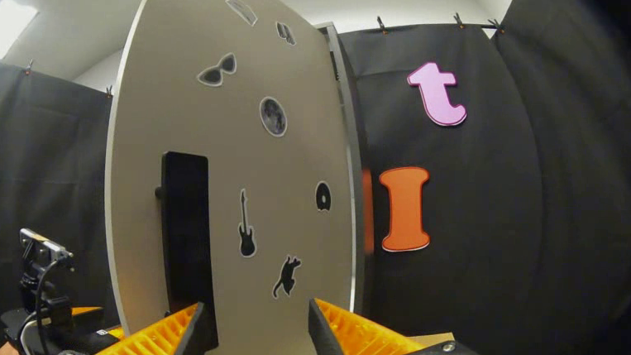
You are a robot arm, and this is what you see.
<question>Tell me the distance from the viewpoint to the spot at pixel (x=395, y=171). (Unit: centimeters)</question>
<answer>83.8</answer>
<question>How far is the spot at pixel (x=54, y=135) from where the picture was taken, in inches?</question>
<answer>27.2</answer>
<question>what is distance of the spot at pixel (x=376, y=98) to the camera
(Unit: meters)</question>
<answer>0.880</answer>
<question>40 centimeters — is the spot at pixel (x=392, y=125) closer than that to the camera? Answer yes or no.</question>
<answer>No</answer>
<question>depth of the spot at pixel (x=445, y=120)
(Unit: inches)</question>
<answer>32.1</answer>
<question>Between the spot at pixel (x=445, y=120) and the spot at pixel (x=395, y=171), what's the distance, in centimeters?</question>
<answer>27.4</answer>
